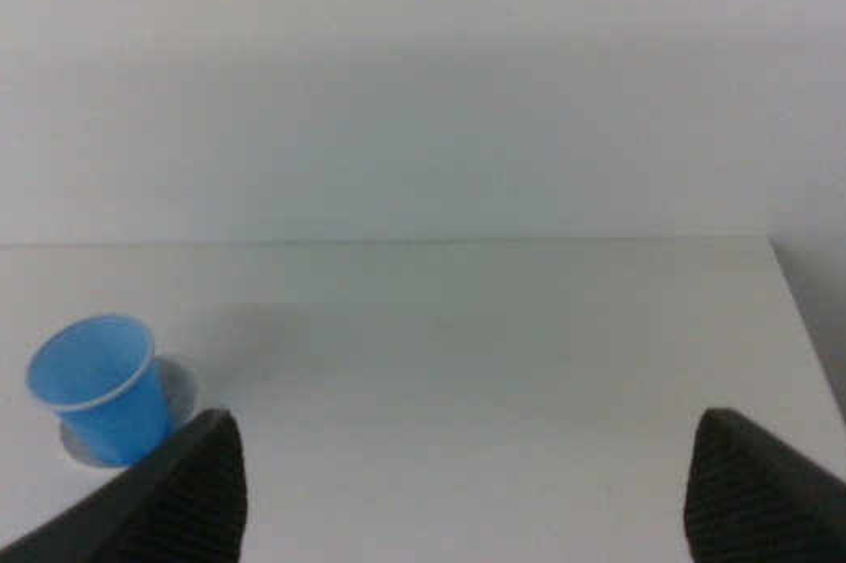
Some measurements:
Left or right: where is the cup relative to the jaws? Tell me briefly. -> Left.
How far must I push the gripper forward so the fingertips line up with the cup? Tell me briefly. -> That'd be 29.6 centimeters.
